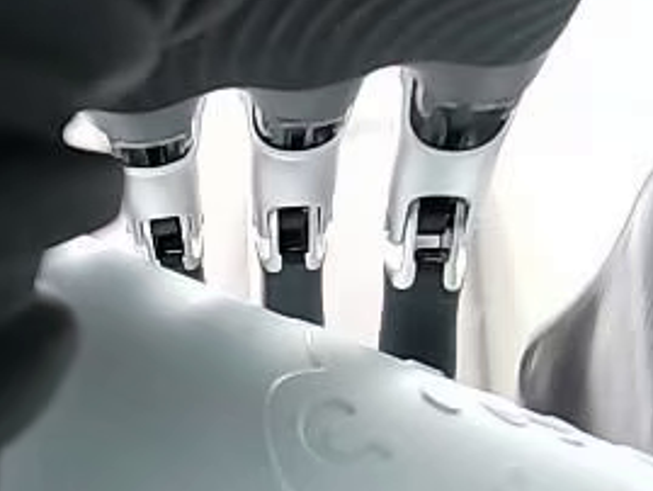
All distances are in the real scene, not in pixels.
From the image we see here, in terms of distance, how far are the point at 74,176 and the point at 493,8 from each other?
0.061 meters

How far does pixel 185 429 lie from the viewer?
86mm

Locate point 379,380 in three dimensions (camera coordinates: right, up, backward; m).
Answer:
(0.006, -0.017, -0.096)

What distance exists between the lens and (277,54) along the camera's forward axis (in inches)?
4.07

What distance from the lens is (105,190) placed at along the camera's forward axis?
0.208ft

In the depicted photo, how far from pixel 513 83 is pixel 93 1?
0.306ft

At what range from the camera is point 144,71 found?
0.231 ft

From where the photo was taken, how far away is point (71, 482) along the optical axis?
3.29 inches

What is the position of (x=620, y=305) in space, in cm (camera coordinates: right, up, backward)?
(15.3, -3.3, -43.5)

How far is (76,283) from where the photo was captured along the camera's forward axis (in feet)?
0.365

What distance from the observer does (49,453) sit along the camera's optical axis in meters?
0.086

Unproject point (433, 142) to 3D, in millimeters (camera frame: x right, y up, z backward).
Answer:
(19, 19, -148)

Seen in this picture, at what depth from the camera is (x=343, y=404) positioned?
0.091 m

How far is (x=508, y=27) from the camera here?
0.347 ft
